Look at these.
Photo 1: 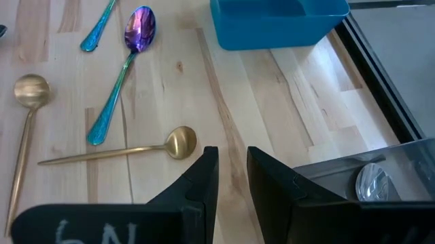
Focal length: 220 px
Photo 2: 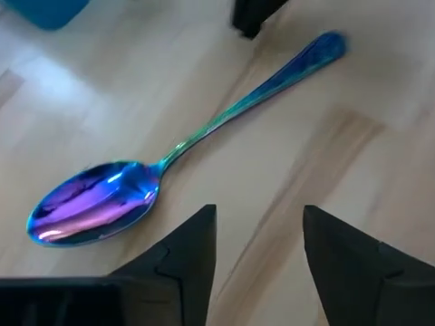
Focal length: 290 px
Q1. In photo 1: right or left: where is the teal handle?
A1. left

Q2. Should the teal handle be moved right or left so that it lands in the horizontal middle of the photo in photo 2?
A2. left

